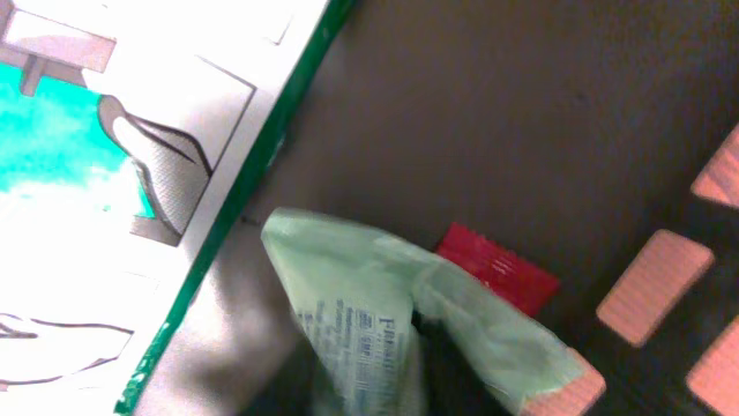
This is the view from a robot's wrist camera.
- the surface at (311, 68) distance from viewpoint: 7.9 cm
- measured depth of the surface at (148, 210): 7.6 cm
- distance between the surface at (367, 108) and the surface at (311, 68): 1.5 cm
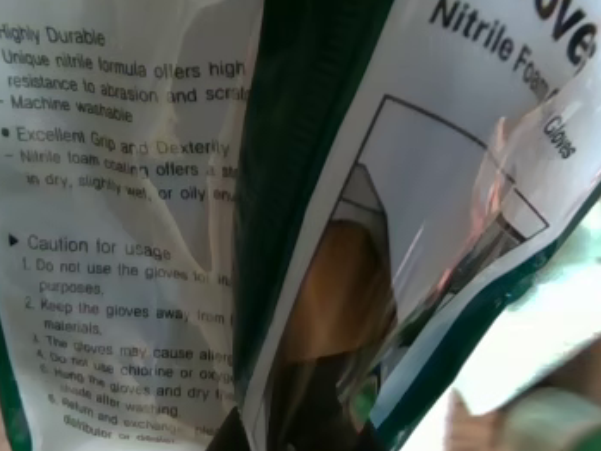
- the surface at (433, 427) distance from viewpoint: 27.3 cm
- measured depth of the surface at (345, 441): 7.4 cm
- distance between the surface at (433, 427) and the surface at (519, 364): 8.5 cm
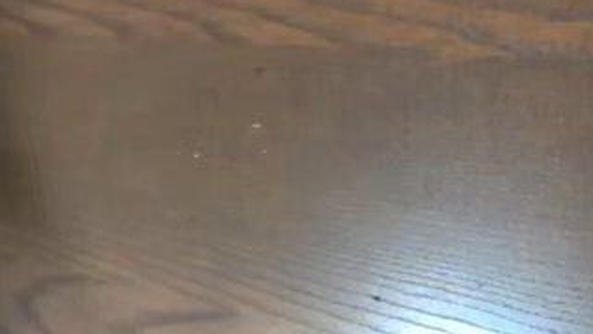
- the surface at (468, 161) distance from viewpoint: 33.1 cm
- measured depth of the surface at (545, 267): 31.1 cm
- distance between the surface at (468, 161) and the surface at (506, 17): 8.1 cm
